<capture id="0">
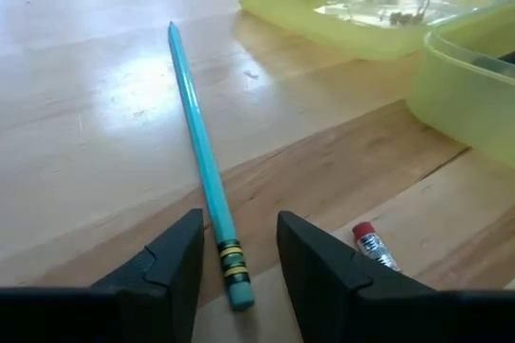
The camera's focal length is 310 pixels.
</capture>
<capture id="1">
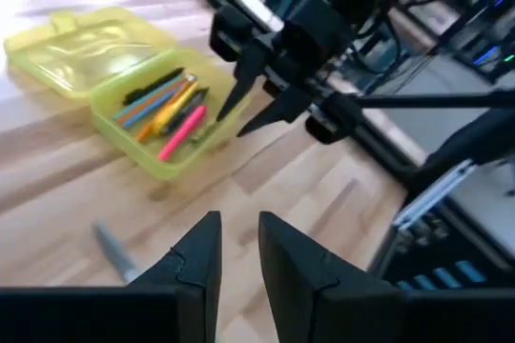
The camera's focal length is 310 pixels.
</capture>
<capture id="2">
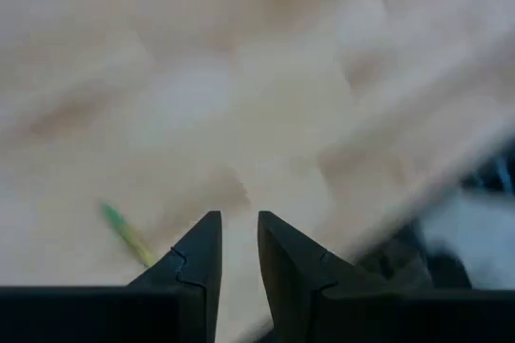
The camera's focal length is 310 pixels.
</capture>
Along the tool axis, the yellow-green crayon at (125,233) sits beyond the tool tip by 83mm.
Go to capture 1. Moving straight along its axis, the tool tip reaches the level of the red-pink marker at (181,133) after 313mm.
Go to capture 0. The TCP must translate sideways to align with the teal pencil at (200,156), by 16mm to the left.
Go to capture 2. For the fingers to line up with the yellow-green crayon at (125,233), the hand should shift 70mm to the left.
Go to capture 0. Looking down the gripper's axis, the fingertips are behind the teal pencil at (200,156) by 33mm.
